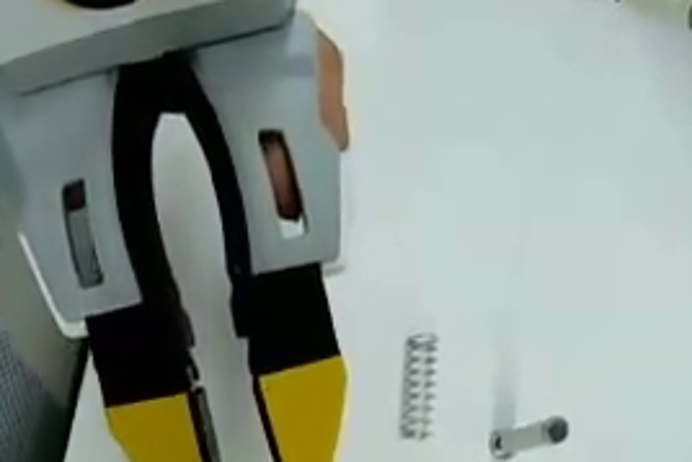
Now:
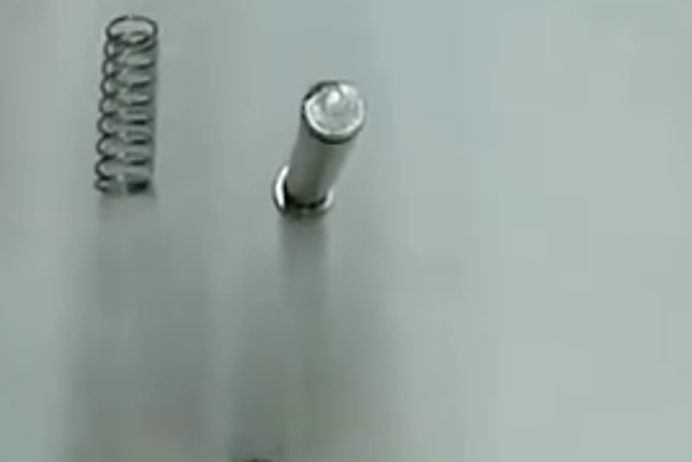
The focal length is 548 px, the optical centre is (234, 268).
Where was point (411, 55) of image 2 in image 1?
[565, 374]
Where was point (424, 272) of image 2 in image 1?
out of view
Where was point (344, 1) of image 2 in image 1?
[534, 336]
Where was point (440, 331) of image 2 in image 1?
out of view
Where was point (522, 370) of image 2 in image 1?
out of view
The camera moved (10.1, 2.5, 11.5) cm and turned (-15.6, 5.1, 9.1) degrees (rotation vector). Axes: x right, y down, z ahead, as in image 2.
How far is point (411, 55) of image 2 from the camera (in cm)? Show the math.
In image 1: (565, 374)
Lens distortion: too large to triangulate
Depth: about 15.7 cm
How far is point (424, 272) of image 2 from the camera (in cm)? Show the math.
In image 1: out of view, so can't triangulate
Depth: about 14.6 cm
